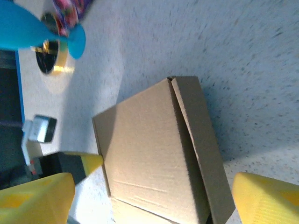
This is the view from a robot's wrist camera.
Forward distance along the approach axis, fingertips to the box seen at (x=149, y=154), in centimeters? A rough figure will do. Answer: That'd be 9 cm.
